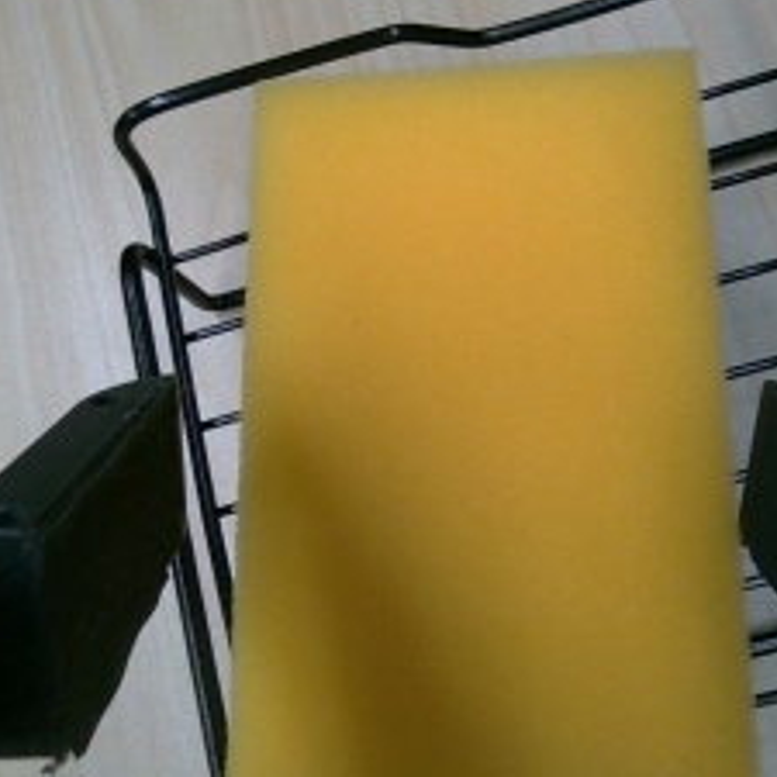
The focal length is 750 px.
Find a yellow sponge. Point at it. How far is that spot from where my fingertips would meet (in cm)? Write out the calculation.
Where the fingertips would meet: pixel (447, 420), depth ≈ 11.2 cm
Yellow sponge: pixel (495, 630), depth ≈ 9.7 cm
Forward = object depth - fingertip depth = 9.7 - 11.2 = -1.5 cm
Right of the fingertips ≈ 0.5 cm
Down from the fingertips ≈ 2.6 cm
Distance = √(forward² + right² + down²) = √((-1.5)² + 0.5² + 2.6²) = 3.0 cm
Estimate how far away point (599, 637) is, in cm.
9.5
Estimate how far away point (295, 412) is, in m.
0.106
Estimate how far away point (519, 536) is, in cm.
9.9
